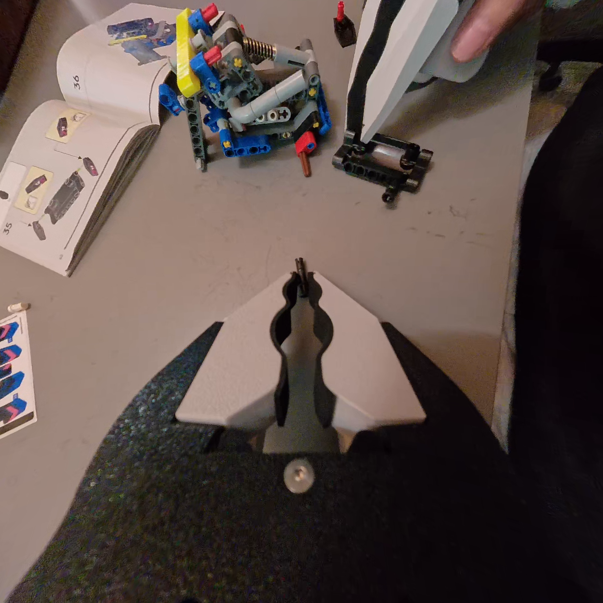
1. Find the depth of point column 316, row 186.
17.0 centimeters.
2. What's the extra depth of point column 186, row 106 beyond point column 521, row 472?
Approximately 2.2 centimeters.
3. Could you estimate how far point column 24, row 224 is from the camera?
About 19.2 centimeters from the camera.
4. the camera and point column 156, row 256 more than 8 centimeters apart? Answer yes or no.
Yes.
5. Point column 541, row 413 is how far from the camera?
Its depth is about 12.8 centimeters.
